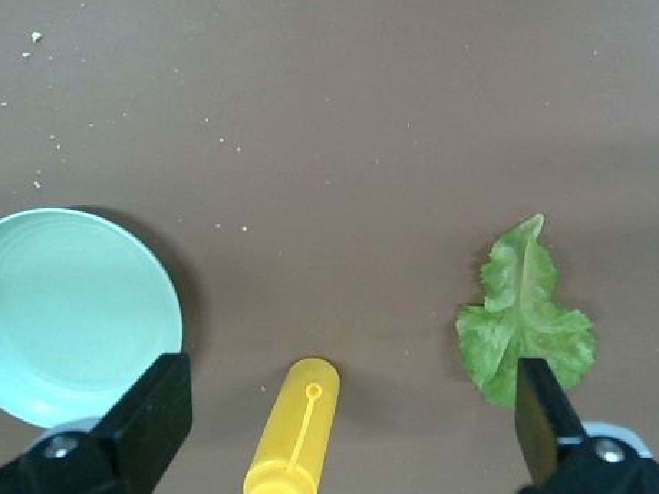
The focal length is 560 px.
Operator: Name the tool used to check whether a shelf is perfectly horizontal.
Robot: A spirit level
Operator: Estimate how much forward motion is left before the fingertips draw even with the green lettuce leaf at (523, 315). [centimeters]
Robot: 29.2
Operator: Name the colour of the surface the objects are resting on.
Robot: Greyish brown
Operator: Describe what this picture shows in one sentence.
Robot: A gripper's two black fingers reach over a brown surface holding a mint-green plate, a yellow plastic object and a green lettuce leaf, with small crumbs scattered around.
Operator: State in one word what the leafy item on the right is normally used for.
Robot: Eating
